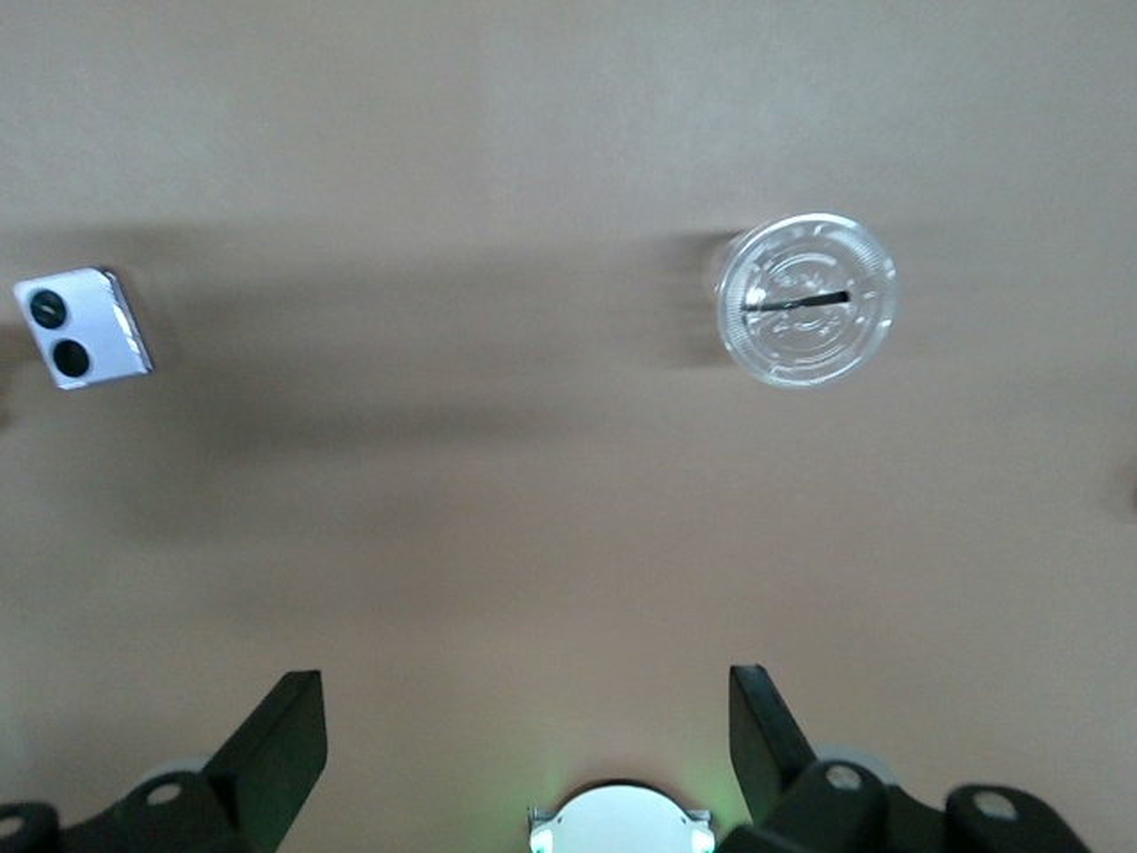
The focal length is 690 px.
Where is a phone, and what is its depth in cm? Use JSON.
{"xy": [79, 329], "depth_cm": 53.0}
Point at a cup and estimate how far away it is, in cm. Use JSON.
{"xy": [803, 299], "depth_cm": 38.2}
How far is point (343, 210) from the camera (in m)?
0.509
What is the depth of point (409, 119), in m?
0.486
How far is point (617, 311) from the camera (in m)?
0.527
